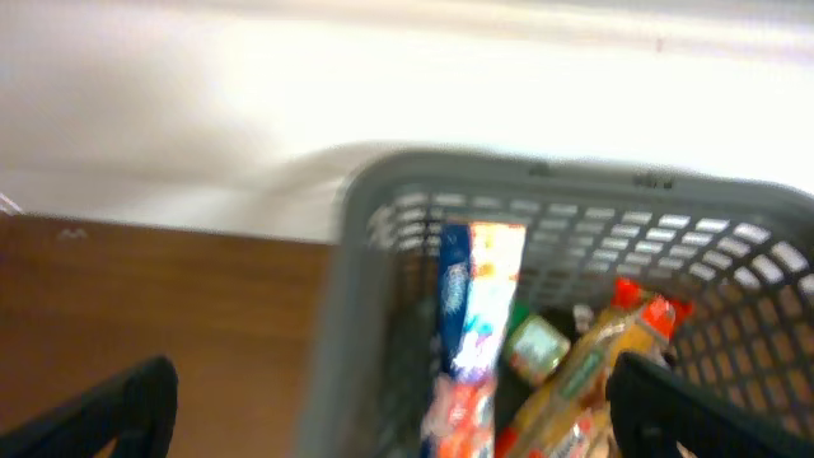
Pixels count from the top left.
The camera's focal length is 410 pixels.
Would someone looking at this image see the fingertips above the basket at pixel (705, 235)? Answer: No.
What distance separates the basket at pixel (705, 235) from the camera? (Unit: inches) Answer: 16.1 inches.
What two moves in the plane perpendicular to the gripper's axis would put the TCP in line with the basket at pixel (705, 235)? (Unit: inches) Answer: Right: 11.7 inches, then down: 4.4 inches.
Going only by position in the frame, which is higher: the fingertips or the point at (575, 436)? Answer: The fingertips.
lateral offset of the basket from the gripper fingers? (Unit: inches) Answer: Right: 11.7 inches.
